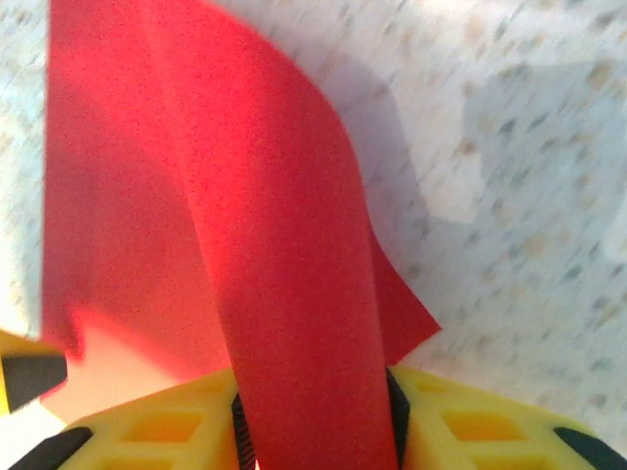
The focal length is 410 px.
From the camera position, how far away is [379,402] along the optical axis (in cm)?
7.3

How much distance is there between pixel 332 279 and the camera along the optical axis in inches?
2.87

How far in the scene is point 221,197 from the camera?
7.4cm

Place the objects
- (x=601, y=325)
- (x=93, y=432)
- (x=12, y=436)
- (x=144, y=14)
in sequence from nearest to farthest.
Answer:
(x=93, y=432)
(x=601, y=325)
(x=144, y=14)
(x=12, y=436)

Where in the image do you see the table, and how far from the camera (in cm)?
(520, 136), 8.1 cm

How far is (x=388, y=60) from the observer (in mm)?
89

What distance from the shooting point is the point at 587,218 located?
3.12 inches

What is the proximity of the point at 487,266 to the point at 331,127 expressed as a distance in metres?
0.04

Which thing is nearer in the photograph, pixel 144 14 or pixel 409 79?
pixel 409 79

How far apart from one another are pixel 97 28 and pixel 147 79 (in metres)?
0.03

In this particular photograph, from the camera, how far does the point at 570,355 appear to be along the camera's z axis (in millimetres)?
86

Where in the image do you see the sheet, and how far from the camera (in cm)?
[280,240], 7.2 cm

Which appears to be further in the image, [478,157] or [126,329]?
[126,329]

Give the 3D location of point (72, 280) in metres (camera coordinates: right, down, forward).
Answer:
(-0.092, 0.017, 0.156)

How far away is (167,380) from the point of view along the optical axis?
0.468 feet

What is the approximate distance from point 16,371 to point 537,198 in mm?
176

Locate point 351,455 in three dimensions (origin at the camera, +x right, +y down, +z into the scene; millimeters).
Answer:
(7, 38, 70)

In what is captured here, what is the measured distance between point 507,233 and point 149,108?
100 millimetres

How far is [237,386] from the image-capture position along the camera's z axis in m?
0.08
